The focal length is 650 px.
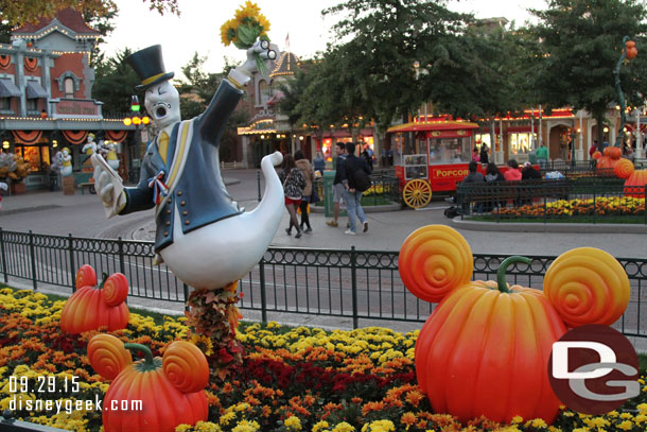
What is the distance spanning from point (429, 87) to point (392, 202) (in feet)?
23.5

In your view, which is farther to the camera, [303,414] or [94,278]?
[94,278]

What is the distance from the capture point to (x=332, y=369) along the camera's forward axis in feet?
17.4

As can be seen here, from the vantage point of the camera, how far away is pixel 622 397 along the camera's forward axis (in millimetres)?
3664

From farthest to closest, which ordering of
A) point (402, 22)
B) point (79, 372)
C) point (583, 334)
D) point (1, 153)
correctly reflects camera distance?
point (1, 153) > point (402, 22) > point (79, 372) > point (583, 334)

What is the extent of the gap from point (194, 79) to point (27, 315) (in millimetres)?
47644

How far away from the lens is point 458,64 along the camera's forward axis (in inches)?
915

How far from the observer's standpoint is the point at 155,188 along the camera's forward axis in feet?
16.4

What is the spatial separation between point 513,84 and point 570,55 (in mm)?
3188

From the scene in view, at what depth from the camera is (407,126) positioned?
768 inches

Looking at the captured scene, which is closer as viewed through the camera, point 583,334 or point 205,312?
point 583,334

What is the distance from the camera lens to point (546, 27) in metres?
26.5

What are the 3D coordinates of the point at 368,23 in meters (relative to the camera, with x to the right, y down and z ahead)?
(1.64, -6.99, 23.56)

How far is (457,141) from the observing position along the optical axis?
767 inches

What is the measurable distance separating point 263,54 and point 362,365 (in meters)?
2.64

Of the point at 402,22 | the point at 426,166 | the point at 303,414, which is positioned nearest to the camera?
the point at 303,414

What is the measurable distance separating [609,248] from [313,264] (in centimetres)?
618

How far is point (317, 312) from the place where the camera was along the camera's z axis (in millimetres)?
7414

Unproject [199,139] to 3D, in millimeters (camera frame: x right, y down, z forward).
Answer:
(-959, -593, 5020)

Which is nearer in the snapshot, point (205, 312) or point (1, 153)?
point (205, 312)

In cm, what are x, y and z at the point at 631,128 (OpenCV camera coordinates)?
(2460, -694, 5162)

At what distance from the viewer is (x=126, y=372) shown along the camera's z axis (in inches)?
164

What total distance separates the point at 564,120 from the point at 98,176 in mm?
51229
